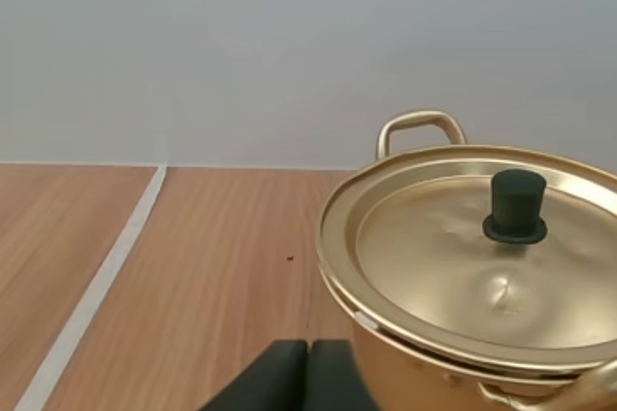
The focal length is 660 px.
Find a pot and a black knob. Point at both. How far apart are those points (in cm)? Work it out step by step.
Pot: at (521, 290), depth ≈ 25.7 cm
Black knob: at (513, 223), depth ≈ 27.6 cm
Offset in the image plane ≈ 2.6 cm
Depth offset = 27.6 - 25.7 = 1.9 cm
Straight-line distance = sqrt(offset in the image plane^2 + depth offset^2) = sqrt(2.6^2 + 1.9^2) = 3.2 cm
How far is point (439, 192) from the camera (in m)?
0.326
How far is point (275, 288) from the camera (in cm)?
37.2
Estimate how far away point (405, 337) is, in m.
0.233
